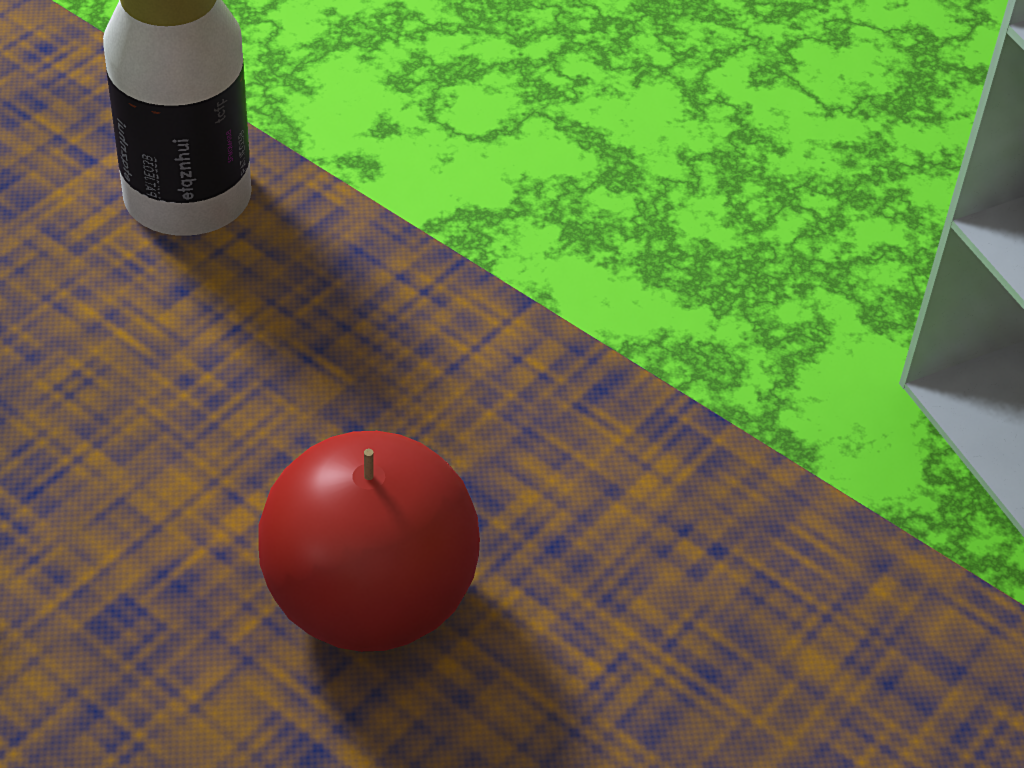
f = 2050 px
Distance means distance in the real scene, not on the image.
* **Distance (the spot at (128, 42), the spot at (187, 189)):** 0.057 m
* **the spot at (447, 496) vs the spot at (101, 19) closest:** the spot at (447, 496)
* **viewer distance to the spot at (128, 42):** 0.636 m
* **the spot at (637, 38) depth estimate:** 2.087 m
* **depth separation the spot at (187, 189) to the spot at (625, 325):** 1.148 m
* **lens-to-spot at (177, 98) distance:** 0.642 m
